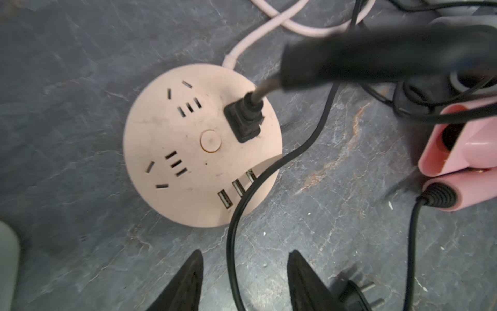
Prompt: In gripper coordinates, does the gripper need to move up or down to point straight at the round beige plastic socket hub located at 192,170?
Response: up

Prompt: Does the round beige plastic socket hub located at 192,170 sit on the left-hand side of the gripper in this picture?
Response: yes

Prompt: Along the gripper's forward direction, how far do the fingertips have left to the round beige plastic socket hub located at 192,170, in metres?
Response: 0.039 metres

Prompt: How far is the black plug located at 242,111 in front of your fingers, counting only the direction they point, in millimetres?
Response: 41 millimetres

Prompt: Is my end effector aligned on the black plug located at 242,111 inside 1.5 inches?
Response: no

